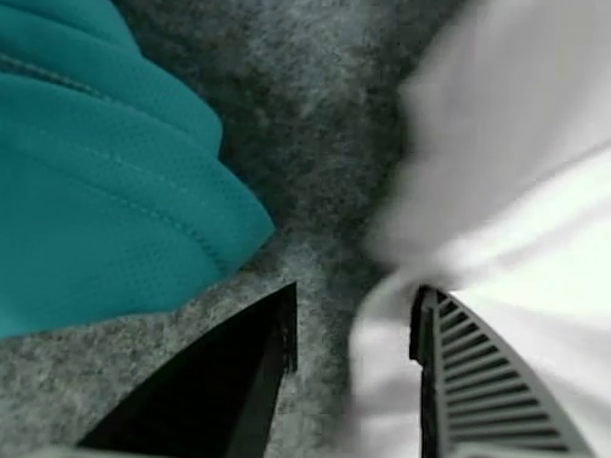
What is the distance between the camera and point (513, 38)? Answer: Approx. 12.2 centimeters
From point (181, 277), how far is point (111, 111)? Answer: Approx. 3.6 centimeters
For this image, determine the depth of point (111, 111). Answer: Approx. 10.7 centimeters
Need the farther of point (399, 69) and point (17, 181) from the camera. Answer: Point (399, 69)
